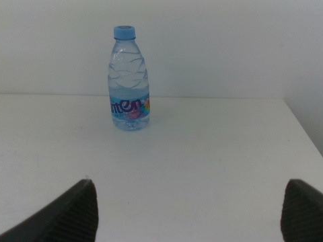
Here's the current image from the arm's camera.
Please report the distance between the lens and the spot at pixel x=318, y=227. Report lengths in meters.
0.090m from the camera.
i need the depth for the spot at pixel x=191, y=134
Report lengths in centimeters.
Roughly 51.4cm from the viewpoint.
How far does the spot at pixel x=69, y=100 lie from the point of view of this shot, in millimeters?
642mm from the camera.
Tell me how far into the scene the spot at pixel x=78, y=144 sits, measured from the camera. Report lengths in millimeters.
487mm, roughly.
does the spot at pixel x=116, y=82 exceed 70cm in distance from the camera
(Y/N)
N
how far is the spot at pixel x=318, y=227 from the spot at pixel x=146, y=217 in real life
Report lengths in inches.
Around 10.7in, point to point.
